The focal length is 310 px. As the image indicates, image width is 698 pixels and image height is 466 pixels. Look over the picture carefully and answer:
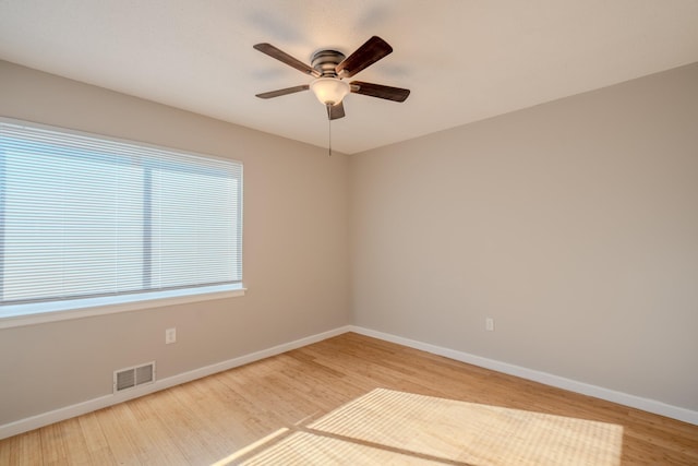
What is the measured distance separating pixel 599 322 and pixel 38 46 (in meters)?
4.40

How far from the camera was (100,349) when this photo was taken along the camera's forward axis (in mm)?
2402

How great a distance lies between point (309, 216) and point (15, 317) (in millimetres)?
2627

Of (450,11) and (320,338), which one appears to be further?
(320,338)

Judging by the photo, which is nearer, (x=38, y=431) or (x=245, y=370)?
(x=38, y=431)

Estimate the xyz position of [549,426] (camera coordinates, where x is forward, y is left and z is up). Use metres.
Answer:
(2.17, -1.38, -1.33)

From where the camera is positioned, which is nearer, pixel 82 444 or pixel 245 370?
pixel 82 444

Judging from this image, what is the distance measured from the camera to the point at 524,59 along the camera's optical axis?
2104 millimetres

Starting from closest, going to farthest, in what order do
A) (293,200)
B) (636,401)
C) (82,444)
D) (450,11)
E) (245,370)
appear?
(450,11), (82,444), (636,401), (245,370), (293,200)

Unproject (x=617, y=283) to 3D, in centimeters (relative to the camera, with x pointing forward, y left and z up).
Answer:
(247, -212, -39)

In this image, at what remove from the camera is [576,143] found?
266 cm

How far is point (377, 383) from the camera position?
2.83 m

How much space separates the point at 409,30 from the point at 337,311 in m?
3.39

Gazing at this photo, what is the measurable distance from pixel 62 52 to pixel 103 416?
2494mm

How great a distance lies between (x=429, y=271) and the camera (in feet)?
12.0

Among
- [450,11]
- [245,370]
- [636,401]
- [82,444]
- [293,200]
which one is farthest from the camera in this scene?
[293,200]

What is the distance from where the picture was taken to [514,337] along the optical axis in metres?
3.00

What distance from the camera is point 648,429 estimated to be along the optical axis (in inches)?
83.7

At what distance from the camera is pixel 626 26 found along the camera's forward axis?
178 cm

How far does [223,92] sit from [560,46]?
2.40 m

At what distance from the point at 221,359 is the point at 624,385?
136 inches

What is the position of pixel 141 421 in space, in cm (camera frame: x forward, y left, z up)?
(223, 147, -134)

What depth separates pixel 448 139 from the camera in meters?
3.46
